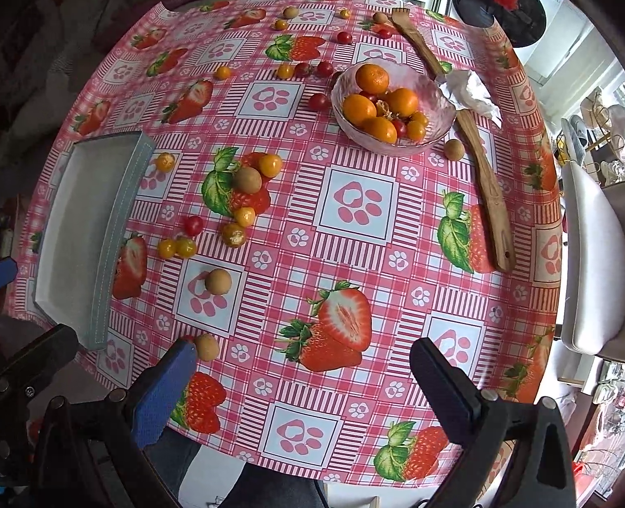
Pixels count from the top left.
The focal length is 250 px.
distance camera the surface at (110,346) roughly 239 millimeters
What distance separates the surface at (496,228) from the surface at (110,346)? roughly 488 millimeters
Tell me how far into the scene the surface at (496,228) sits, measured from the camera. roughly 220 millimeters
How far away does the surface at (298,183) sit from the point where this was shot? roughly 250 millimeters
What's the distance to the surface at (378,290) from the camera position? roughly 228 millimeters
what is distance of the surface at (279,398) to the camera roughly 218 millimeters
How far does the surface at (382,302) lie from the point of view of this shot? roughly 226 millimeters
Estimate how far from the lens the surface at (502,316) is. roughly 212 millimeters
